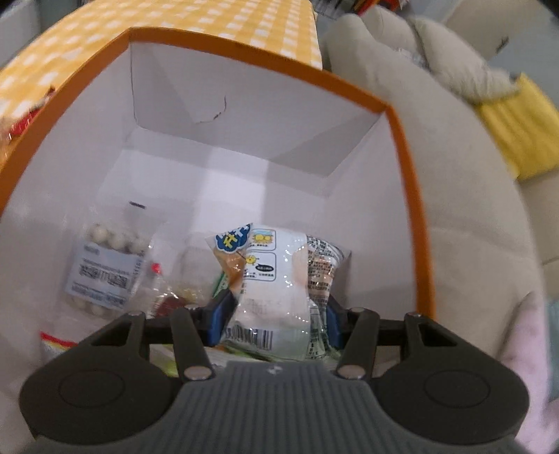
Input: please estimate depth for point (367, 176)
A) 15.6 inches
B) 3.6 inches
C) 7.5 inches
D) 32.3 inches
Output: C
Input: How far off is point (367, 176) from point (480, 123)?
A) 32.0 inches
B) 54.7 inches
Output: A
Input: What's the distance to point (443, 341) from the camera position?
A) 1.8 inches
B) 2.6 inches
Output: B
